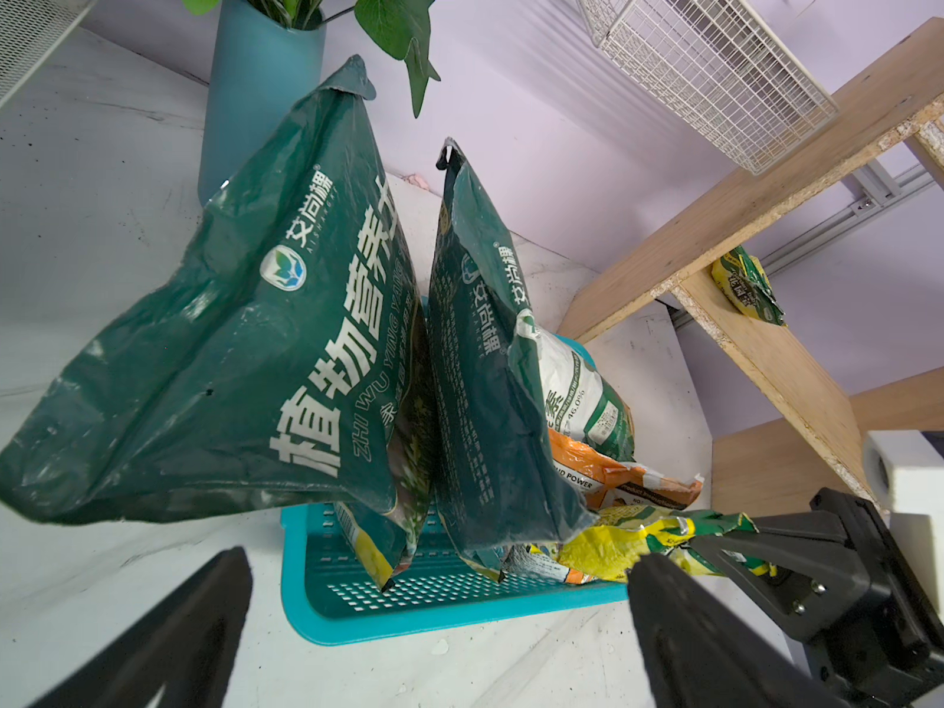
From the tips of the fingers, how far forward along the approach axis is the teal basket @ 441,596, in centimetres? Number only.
12.4
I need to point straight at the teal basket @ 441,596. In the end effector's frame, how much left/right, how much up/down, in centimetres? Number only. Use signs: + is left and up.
[0.6, -20.0]
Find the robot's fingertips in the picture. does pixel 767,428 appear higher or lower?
higher
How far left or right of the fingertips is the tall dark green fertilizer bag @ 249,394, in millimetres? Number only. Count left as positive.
71
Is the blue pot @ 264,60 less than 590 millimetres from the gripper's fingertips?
yes
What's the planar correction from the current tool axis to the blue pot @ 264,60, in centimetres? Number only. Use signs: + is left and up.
[13.9, 13.5]
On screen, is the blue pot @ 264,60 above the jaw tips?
yes
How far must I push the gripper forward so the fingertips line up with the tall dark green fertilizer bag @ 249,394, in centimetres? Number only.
5.6
